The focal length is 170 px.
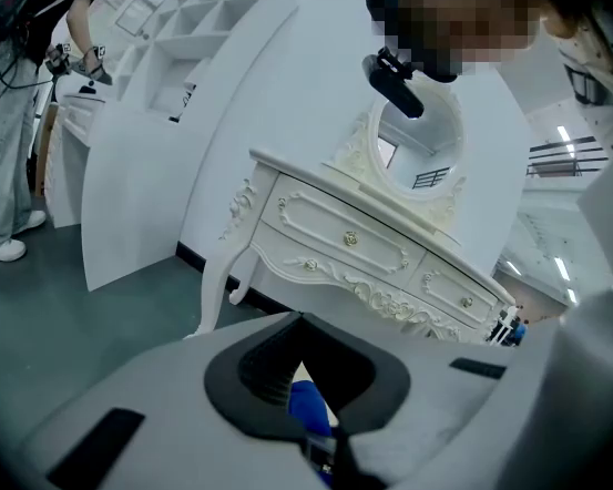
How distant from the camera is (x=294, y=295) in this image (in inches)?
35.95

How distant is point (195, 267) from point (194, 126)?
0.80 meters

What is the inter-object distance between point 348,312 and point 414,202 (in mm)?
667

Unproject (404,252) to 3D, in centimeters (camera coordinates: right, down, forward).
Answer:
(23.0, 1.9, 36.7)

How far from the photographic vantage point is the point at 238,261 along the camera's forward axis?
871 millimetres

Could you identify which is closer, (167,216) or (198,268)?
(167,216)

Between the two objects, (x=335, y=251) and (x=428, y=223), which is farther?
(x=428, y=223)

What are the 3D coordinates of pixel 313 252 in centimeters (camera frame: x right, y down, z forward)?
(1.5, 1.6, 36.9)

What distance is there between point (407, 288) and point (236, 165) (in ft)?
2.92

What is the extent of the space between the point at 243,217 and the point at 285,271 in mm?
161

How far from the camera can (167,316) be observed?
0.59 meters

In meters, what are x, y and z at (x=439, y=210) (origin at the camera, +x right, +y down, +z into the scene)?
(0.649, -0.160, 0.686)

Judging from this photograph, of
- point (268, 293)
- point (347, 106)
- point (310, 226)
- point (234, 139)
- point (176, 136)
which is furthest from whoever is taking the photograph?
point (268, 293)

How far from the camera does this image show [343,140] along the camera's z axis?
2.229 ft

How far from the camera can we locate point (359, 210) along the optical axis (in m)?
0.34

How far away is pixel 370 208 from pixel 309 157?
52.5 centimetres

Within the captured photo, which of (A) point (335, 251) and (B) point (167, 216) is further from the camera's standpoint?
(B) point (167, 216)

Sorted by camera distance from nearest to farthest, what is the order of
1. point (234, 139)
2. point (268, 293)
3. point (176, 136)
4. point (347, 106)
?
point (176, 136) → point (347, 106) → point (234, 139) → point (268, 293)

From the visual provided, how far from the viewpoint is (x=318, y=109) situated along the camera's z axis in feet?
2.15

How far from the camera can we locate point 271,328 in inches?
3.45

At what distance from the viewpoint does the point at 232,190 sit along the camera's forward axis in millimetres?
799

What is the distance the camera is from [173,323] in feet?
1.93

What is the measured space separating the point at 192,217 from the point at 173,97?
2.501 ft
